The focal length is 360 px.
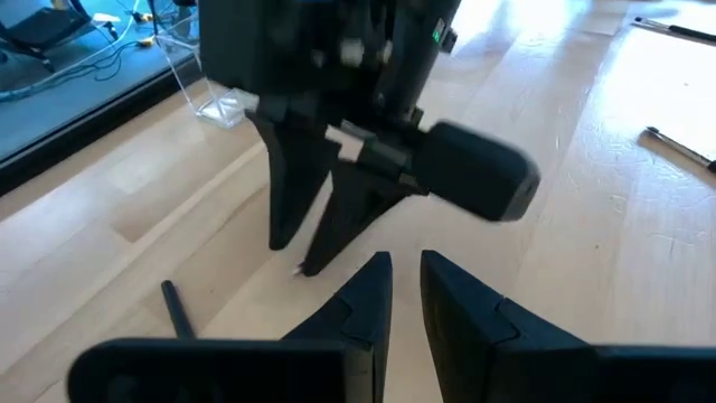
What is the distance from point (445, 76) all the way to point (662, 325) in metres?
0.28

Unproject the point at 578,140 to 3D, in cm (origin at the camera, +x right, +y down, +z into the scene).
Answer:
(17.5, -5.2, 28.9)

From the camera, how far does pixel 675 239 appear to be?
22.2 cm

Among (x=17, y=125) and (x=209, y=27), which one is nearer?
(x=209, y=27)

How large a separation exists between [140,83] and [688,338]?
18.87 inches

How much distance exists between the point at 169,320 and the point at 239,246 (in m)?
0.06

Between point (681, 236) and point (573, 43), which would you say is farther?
point (573, 43)

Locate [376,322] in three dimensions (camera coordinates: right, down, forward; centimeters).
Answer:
(0.3, 2.1, 6.5)

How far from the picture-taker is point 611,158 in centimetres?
27.3

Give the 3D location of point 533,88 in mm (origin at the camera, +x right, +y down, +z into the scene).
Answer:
(164, -110, 344)

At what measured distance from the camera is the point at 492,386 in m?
0.06

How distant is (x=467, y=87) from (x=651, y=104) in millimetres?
158

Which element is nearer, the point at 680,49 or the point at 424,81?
the point at 424,81

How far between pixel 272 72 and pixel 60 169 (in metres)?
0.31

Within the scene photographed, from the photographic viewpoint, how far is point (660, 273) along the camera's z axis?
0.21 metres

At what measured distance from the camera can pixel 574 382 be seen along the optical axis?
36mm

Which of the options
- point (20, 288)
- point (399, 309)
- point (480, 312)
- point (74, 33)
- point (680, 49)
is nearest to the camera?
point (480, 312)

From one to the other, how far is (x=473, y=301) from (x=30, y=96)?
294.3 cm

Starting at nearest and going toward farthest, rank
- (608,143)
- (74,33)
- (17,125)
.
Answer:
1. (608,143)
2. (17,125)
3. (74,33)

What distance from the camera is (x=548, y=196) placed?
0.829ft

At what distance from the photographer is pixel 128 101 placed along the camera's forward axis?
1.174ft

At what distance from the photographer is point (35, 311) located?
222 millimetres

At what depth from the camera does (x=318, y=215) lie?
0.26 meters
